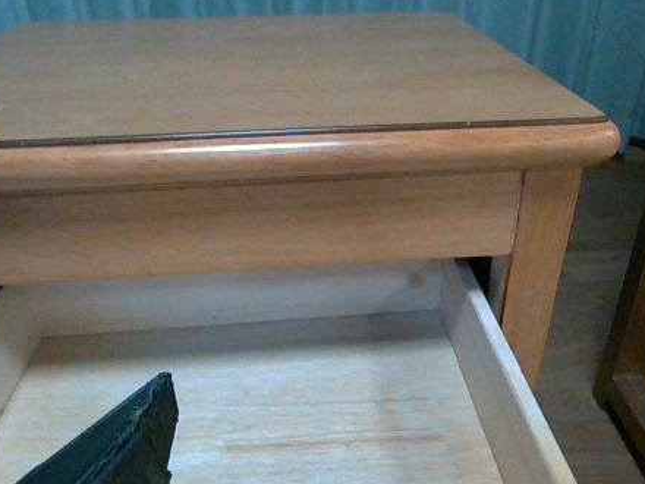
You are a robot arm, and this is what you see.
vertical end effector jog to the drawer at pixel (x=367, y=455) in wrist frame ... down by 22.8 cm
the table leg at pixel (x=550, y=191) left or right of hand ... right
gripper advance needed to reach the table leg at pixel (x=550, y=191) ... 25.8 cm
the drawer at pixel (x=367, y=455) sideways correction ... left by 0.2 cm
remaining stroke from fingertips to the drawer at pixel (x=367, y=455) ... 18.6 cm
